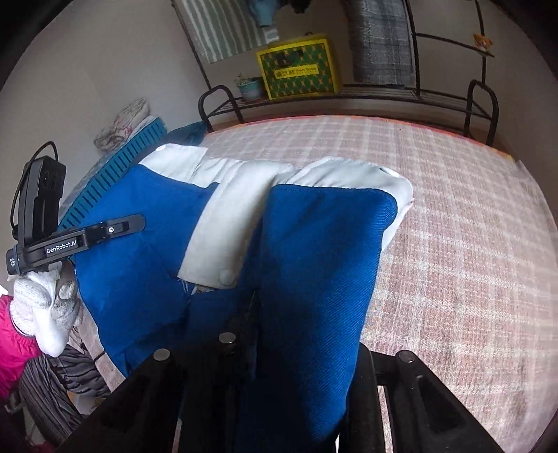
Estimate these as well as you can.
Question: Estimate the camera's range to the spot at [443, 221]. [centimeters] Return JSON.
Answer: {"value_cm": 22.7}

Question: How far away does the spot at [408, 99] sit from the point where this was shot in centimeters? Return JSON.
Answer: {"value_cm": 64.6}

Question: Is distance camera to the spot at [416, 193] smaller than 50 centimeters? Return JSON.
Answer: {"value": true}

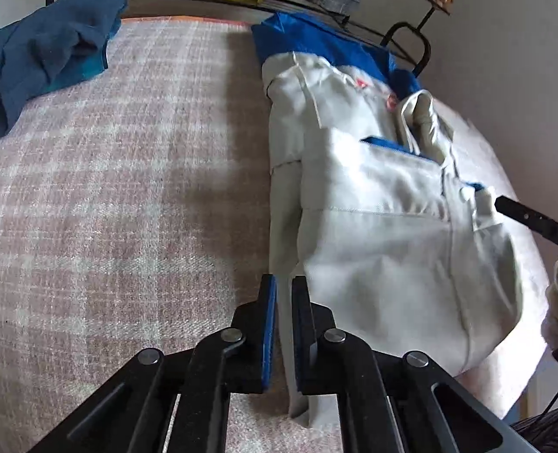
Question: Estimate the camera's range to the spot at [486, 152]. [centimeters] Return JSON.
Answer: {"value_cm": 53.1}

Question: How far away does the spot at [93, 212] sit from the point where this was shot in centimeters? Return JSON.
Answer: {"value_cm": 15.1}

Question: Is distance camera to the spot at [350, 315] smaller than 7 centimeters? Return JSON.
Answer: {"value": false}

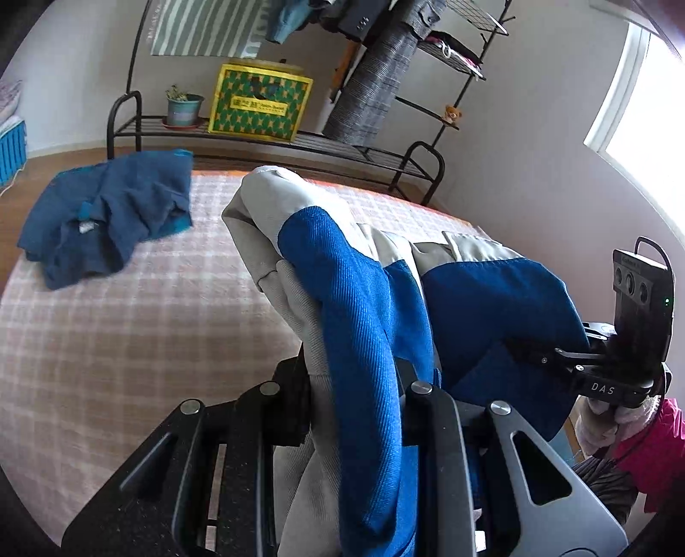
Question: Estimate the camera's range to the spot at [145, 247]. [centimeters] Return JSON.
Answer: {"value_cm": 30.9}

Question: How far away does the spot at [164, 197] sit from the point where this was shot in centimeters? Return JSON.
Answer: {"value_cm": 31.9}

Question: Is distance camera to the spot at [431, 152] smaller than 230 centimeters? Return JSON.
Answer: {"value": true}

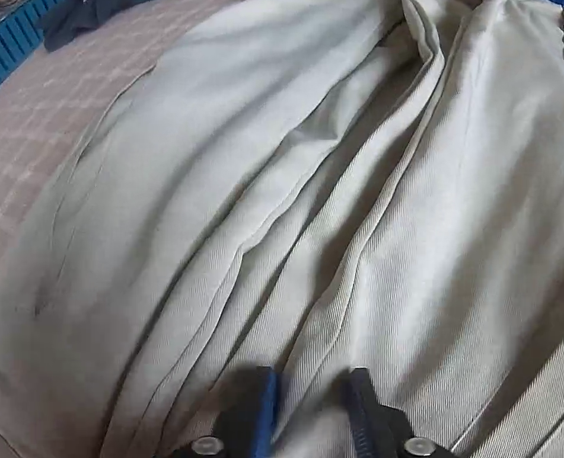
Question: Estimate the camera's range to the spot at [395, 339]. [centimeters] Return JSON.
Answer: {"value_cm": 11.2}

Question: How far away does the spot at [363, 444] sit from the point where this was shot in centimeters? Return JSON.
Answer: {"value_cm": 7.7}

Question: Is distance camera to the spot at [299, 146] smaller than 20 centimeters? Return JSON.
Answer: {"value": true}

